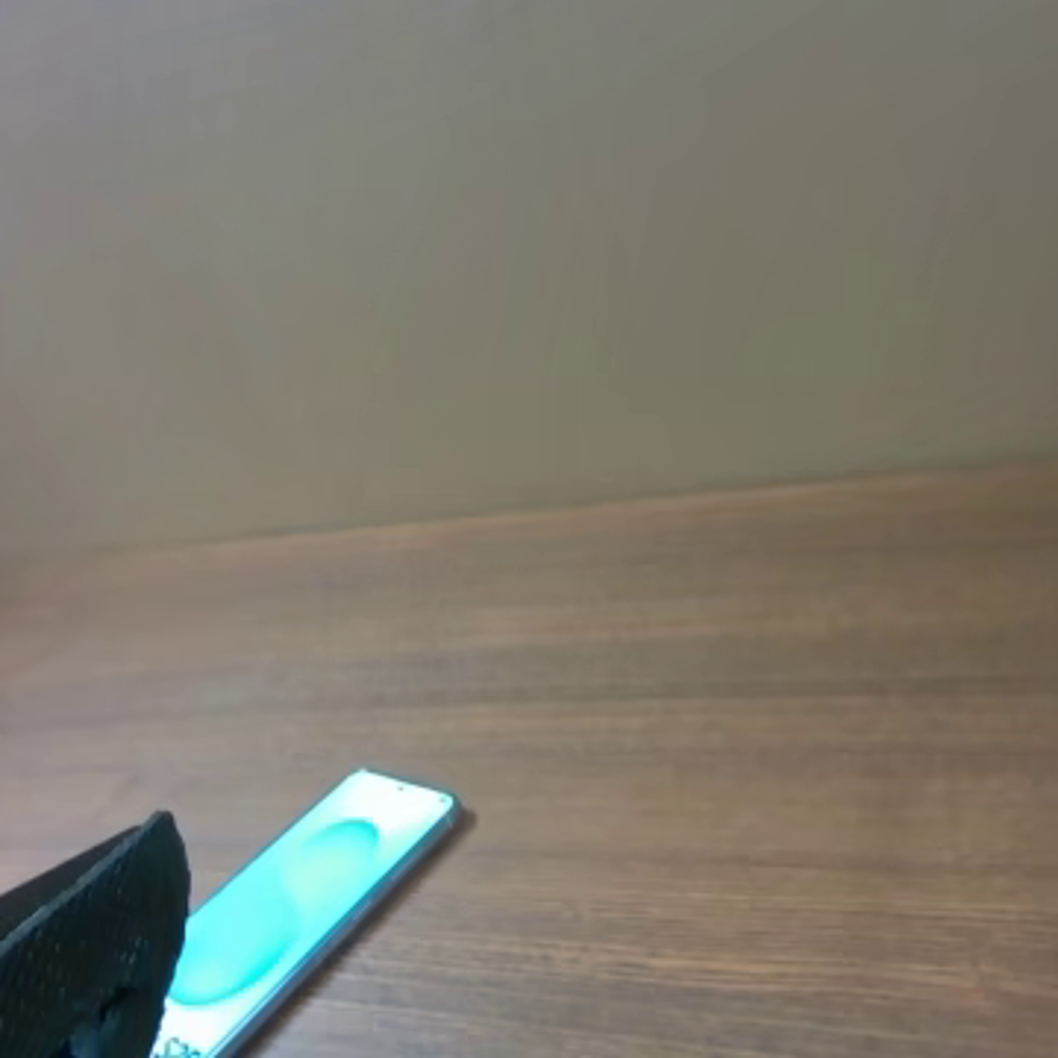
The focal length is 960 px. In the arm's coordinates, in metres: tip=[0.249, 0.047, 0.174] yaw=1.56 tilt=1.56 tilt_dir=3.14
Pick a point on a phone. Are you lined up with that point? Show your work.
Phone: pixel (274, 924)
Going straight down, the gripper lands: below the image
Gap right in the image ≈ -0.180 m
Gap up in the image ≈ 0.184 m
Image right, in the arm's axes = (cos(yaw), sin(yaw)) = (cos(1.56), sin(1.56)) = (0.011, 1.000)
Image up, in the arm's axes = (-sin(yaw), cos(yaw)) = (-1.000, 0.011)
Move = gap right × image right + gap up × image up = -0.180 × (0.011, 1.000) + 0.184 × (-1.000, 0.011) = (-0.186, -0.178) m
Goal = tip + move = (0.249, 0.047) + (-0.186, -0.178) = (0.063, -0.131) m
Distance to move = √((-0.186)² + (-0.178)²) = 0.257 m
Lined up (within 0.02 m)? 0.257 ≥ 0.02, so no
